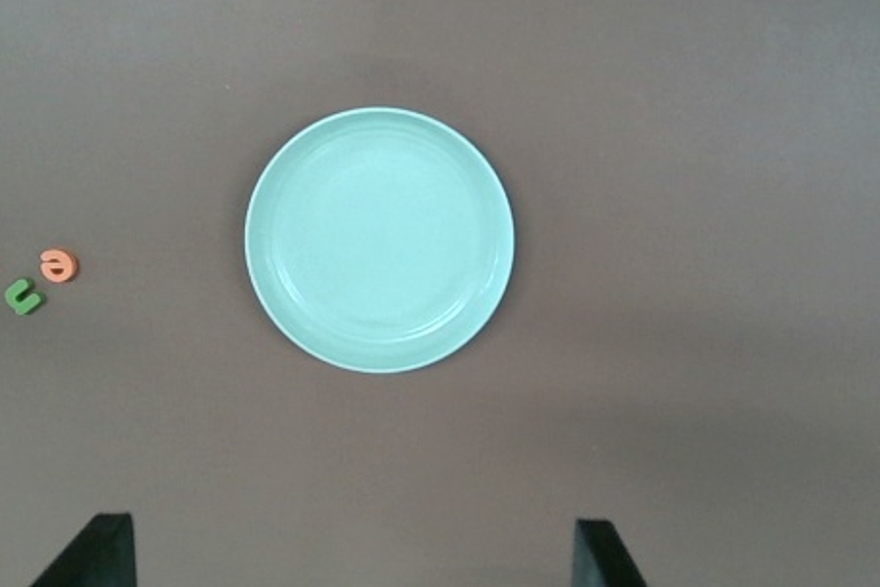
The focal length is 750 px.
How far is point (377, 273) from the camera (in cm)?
57.7
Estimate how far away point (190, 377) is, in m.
0.602
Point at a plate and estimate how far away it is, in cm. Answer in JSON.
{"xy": [377, 217], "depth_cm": 56.7}
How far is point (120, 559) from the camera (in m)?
0.140
